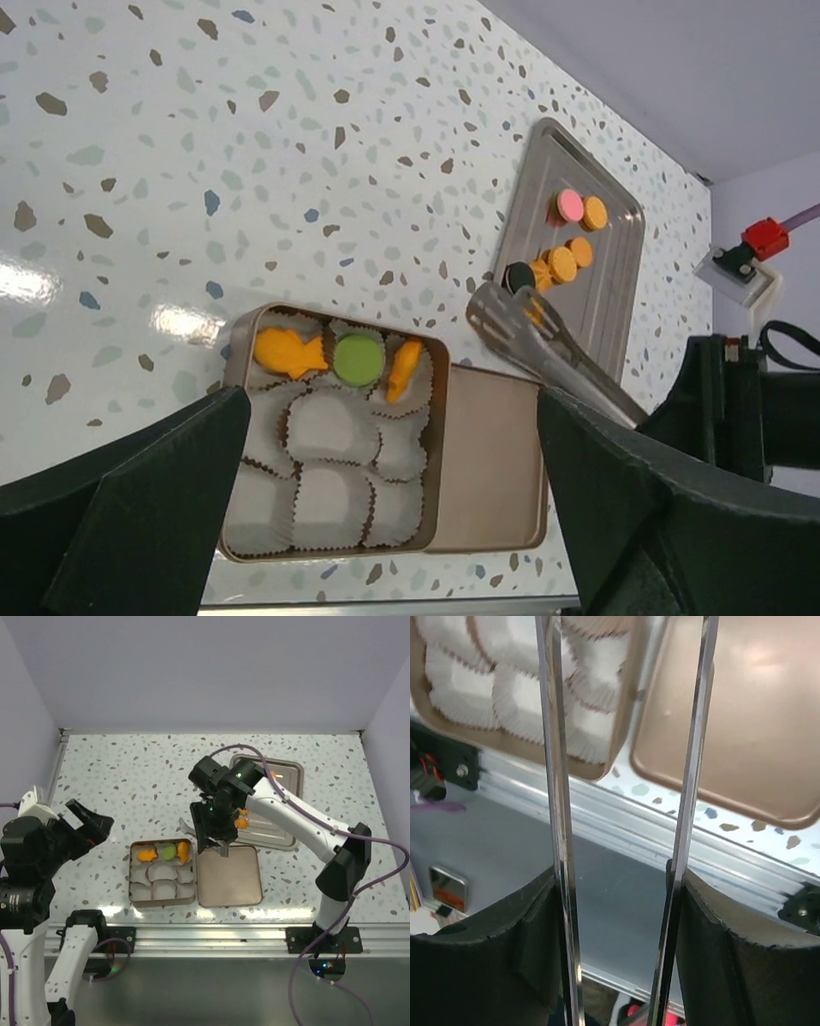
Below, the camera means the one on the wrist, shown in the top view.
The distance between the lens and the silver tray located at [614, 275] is 72.9 cm.
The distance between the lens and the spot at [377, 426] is 44.1 cm.
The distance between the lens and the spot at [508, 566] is 53.6 cm.
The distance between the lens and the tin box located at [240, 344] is 38.1 cm.
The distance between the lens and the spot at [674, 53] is 70.7 cm.
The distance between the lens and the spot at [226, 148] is 42.5 cm.
